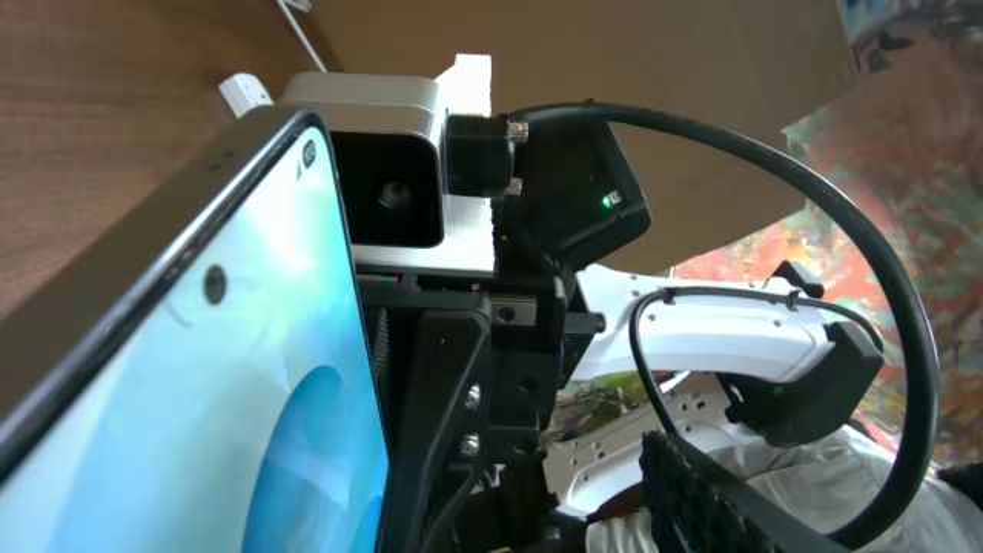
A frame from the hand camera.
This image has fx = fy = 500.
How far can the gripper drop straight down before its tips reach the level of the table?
27.8 centimetres
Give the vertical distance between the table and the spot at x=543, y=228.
28.8 centimetres
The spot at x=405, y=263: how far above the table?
25.3 centimetres
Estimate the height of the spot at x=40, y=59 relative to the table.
0.0 centimetres
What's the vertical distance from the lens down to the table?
31.8 centimetres
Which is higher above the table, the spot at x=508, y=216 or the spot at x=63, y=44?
The spot at x=508, y=216
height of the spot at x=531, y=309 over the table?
28.1 centimetres
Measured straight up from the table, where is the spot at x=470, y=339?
26.8 centimetres
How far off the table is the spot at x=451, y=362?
26.3 centimetres
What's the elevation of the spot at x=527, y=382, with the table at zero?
26.6 centimetres
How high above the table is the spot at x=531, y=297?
28.3 centimetres
